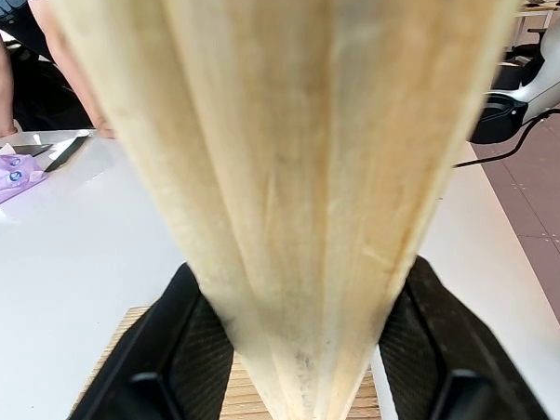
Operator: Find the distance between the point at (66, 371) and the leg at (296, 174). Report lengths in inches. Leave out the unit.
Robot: 13.7
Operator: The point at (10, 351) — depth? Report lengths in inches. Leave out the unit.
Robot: 11.9
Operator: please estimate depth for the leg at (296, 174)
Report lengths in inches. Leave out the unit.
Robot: 1.8
